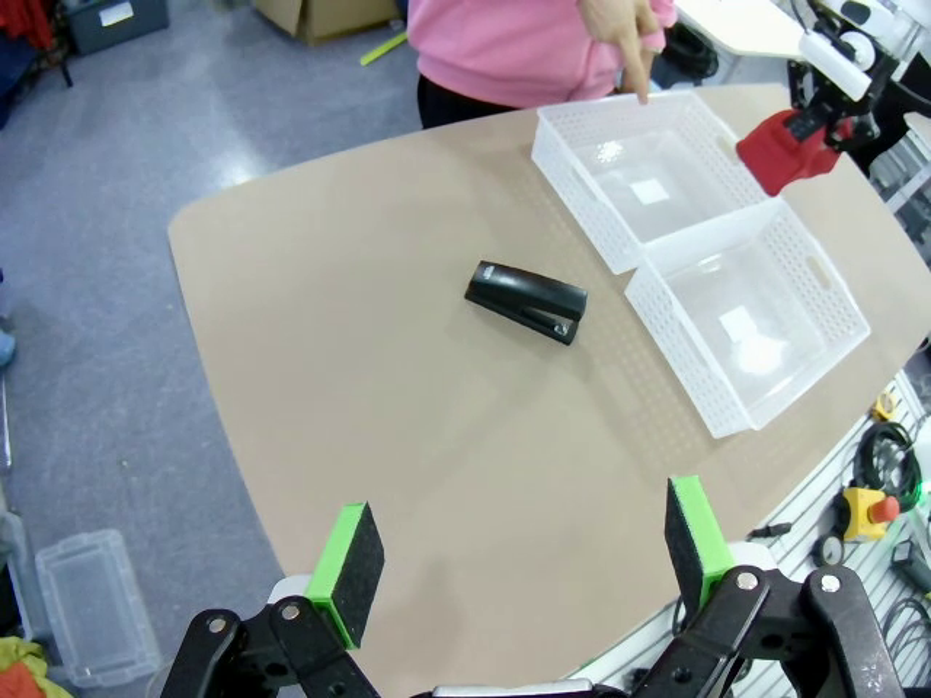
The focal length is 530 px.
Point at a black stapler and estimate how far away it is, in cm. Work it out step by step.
Pixel: (544, 304)
Endpoints: (473, 276), (579, 318)
Size in pixels = sqrt((579 - 473)^2 + (318 - 276)^2) = 114 px
Physical size: about 10.9 cm
Distance from the camera = focal length * physical size / size in pixels = 530 * 10.9 / 114 = 50.7 cm
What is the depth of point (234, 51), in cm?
194.6
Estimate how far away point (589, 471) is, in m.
0.484
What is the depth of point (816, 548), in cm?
63.2
